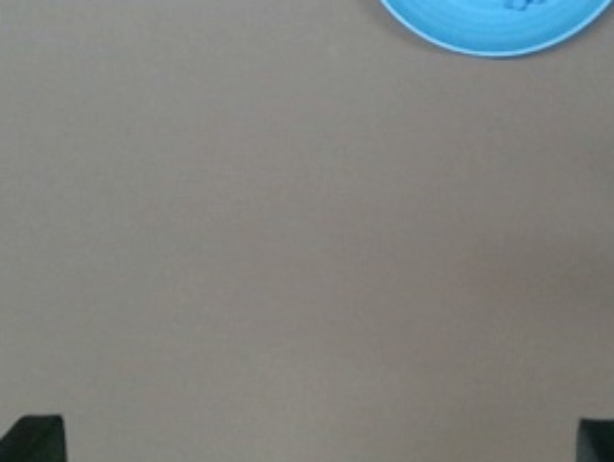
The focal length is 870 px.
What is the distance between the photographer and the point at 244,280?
680 mm

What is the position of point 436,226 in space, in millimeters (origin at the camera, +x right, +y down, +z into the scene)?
(97, -4, 645)

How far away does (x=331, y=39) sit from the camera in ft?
2.044

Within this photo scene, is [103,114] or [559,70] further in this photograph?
[103,114]

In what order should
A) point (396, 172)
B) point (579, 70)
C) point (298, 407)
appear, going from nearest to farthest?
1. point (579, 70)
2. point (396, 172)
3. point (298, 407)

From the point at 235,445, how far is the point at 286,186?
216mm

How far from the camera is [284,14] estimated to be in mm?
624

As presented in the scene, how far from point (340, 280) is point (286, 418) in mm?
122

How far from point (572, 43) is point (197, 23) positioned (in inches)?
10.79

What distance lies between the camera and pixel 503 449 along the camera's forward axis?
2.230 ft

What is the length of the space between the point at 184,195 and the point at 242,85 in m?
0.096

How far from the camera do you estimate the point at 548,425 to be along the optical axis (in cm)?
66.9

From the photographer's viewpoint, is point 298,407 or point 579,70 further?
point 298,407

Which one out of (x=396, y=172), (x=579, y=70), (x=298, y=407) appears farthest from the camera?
(x=298, y=407)

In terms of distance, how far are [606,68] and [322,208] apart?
232 mm

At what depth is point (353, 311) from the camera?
2.205 feet

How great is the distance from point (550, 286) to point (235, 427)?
0.272m

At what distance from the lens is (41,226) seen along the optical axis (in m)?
0.697

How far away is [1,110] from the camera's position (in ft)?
2.228

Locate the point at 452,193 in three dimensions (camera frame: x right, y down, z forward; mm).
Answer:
(108, -28, 637)

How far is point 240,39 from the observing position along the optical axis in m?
0.634

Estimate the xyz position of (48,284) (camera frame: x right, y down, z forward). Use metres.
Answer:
(-0.203, 0.041, 0.708)
